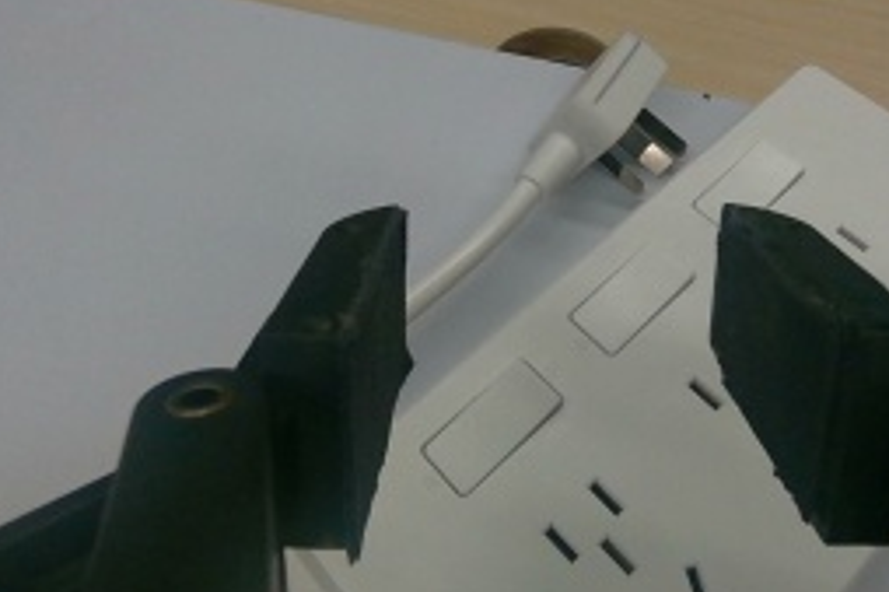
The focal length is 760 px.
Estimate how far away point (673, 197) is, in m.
0.189
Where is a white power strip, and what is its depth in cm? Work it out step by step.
Pixel: (586, 516)
Edges: (527, 313), (858, 565)
Span in the image = sqrt((858 - 527)^2 + (565 - 313)^2) = 416 px
Real span ≈ 8.2 cm
Distance = focal length * real span / span in the image = 760 * 8.2 / 416 = 15.0 cm
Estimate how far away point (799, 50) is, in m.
0.281
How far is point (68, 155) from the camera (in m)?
0.234
